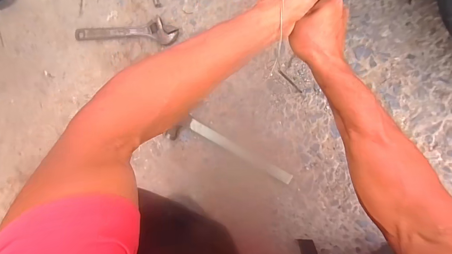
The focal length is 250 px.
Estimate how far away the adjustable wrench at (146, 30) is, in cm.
65.7
